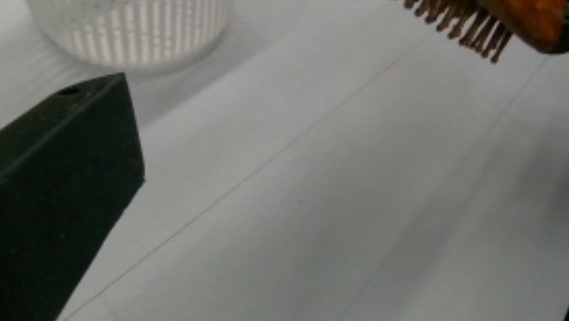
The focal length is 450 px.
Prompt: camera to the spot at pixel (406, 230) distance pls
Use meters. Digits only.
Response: 0.278

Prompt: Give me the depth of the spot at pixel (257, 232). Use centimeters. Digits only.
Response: 25.6

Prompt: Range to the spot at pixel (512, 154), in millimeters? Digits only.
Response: 334

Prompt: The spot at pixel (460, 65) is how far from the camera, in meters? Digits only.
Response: 0.372

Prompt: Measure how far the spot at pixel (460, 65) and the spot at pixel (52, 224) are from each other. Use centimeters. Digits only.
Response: 36.6

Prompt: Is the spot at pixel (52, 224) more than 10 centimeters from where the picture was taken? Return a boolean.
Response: false

